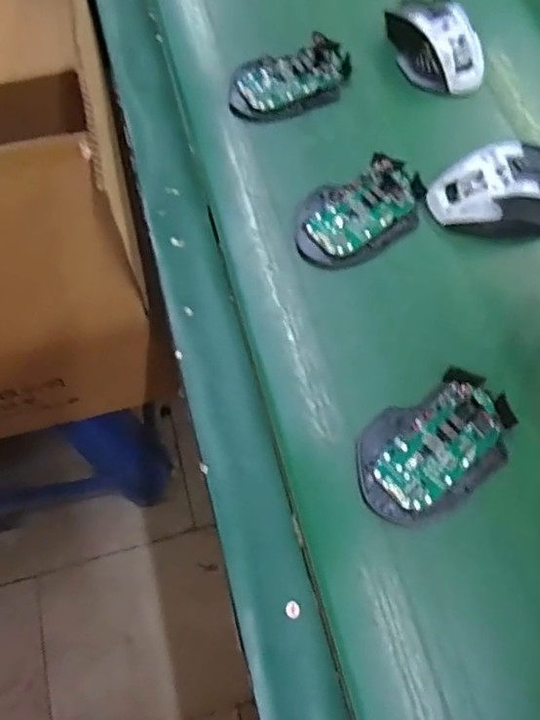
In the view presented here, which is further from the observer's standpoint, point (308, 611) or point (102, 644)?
point (102, 644)

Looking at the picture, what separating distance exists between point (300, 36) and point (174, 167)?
20.9 centimetres

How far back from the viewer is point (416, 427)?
1.278 feet

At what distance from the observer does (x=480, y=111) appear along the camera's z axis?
1.703 feet

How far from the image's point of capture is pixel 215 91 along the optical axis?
532 millimetres

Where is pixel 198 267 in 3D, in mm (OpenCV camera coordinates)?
(-56, -72, 451)

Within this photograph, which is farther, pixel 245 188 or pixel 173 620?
pixel 173 620

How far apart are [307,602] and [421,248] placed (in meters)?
0.28

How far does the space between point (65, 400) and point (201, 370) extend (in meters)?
0.30

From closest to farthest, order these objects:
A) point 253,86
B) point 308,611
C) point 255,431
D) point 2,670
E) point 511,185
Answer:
point 308,611
point 255,431
point 511,185
point 253,86
point 2,670

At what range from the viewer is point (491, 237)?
467 millimetres

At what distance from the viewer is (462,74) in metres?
0.52

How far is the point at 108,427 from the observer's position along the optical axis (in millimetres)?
986

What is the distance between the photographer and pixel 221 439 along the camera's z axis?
38.9 centimetres

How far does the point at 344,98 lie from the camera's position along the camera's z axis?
52.9cm

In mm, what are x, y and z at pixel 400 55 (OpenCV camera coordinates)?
(121, -284, 535)

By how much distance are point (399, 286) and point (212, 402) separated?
0.581 ft

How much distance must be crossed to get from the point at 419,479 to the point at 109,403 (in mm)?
429

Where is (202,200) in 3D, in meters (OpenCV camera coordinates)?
(-0.056, -0.133, 0.478)

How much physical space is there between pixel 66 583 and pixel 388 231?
87.3 centimetres

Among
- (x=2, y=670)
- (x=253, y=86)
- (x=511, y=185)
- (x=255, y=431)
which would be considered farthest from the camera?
(x=2, y=670)

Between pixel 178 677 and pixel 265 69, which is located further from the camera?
pixel 178 677

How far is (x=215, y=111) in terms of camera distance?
521mm
